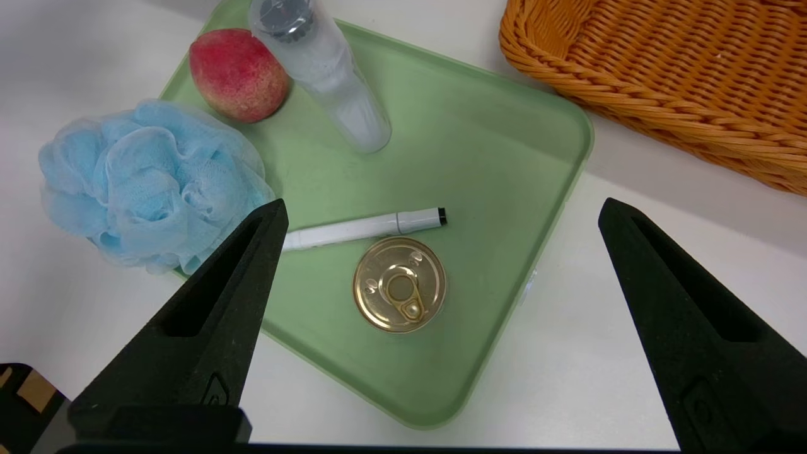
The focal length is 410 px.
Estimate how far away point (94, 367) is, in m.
0.35
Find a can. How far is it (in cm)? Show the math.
Pixel: (399, 278)
Opposite edges: (399, 236), (399, 332)
Apparent size = 332 - 236 = 96 px
Physical size ≈ 6.6 cm
Depth = focal length · physical size / apparent size = 410 · 6.6 / 96 = 28.2 cm
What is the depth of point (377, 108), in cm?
30.8
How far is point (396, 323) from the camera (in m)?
0.28
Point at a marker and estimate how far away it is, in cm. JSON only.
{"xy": [401, 222], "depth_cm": 31.3}
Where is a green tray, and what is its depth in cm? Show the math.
Pixel: (483, 156)
Opposite edges: (305, 358), (447, 58)
Apparent size = √((447 - 305)² + (358 - 58)²) = 332 px
Physical size ≈ 27.4 cm
Depth = focal length · physical size / apparent size = 410 · 27.4 / 332 = 33.8 cm
